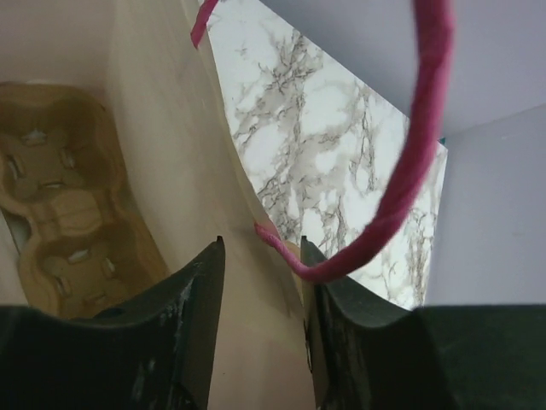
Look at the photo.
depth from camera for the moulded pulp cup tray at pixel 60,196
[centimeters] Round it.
Its depth is about 27 centimeters.
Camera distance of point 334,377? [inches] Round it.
The depth is 3 inches.
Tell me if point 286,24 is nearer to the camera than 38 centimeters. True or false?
false
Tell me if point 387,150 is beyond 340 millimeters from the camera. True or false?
true
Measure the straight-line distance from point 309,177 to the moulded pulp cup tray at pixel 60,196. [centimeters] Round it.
Approximately 30 centimeters.
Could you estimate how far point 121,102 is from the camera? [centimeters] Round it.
Approximately 26 centimeters.
